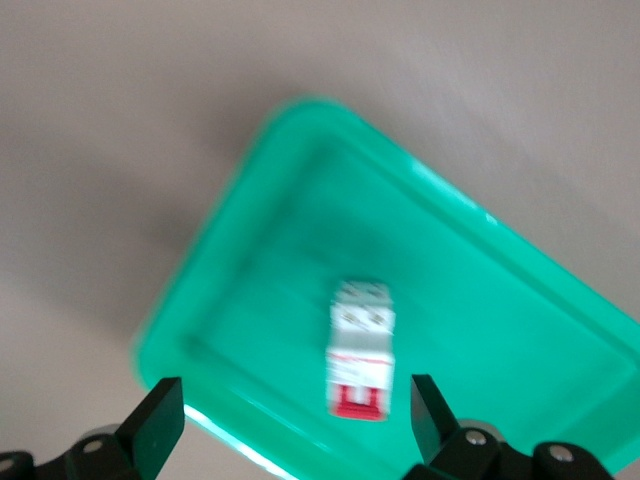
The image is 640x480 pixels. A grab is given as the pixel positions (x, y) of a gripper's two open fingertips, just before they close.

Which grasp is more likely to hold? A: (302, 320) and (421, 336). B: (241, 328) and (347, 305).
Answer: A

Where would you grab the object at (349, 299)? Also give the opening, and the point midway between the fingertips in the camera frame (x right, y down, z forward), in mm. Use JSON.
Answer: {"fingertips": [[318, 344], [403, 349]], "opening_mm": 56, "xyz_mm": [25, 70, 255]}

